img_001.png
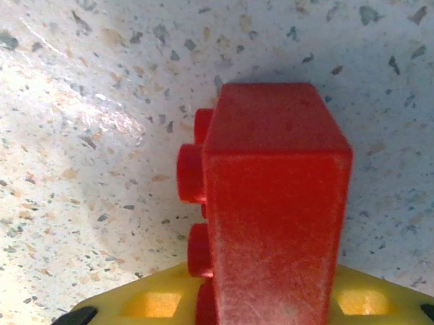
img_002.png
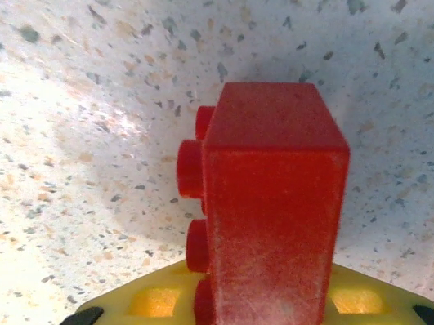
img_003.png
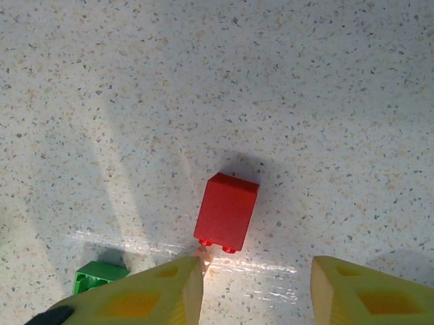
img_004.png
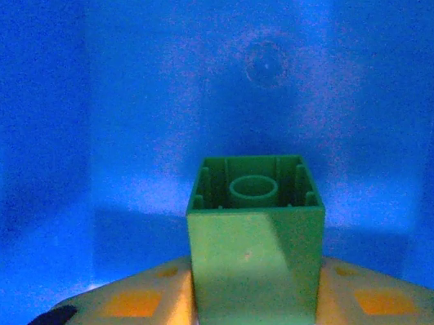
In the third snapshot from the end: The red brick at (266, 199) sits 5.4 centimeters from the gripper's fingertips.
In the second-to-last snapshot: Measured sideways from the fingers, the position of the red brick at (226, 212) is 1.7 centimeters to the left.
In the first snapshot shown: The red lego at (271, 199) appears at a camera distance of 4.5 centimeters.
